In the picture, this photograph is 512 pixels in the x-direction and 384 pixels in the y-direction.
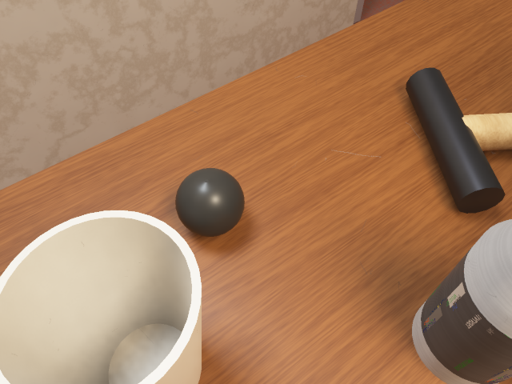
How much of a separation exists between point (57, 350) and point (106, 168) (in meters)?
0.146

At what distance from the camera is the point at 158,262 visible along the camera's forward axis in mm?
166

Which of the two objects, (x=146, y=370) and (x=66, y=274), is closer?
(x=66, y=274)

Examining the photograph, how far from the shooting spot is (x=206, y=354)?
20.6 centimetres

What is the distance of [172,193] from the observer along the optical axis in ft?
0.872

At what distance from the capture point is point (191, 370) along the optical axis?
0.155 meters

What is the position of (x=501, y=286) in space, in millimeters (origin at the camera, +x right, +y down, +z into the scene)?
(83, 32, 138)

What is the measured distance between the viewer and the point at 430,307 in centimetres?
18.9

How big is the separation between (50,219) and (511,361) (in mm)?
250

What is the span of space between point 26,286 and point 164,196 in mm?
128

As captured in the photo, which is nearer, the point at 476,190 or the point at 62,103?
the point at 476,190

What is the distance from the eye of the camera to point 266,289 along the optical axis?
0.226m

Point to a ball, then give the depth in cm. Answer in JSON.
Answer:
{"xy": [210, 202], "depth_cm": 21.7}

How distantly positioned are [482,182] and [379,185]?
59 millimetres

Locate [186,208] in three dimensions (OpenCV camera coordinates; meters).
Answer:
(-0.037, 0.009, 0.220)

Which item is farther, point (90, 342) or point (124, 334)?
point (124, 334)

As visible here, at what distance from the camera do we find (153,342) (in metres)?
0.206

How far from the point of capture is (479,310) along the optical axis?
14.9 centimetres
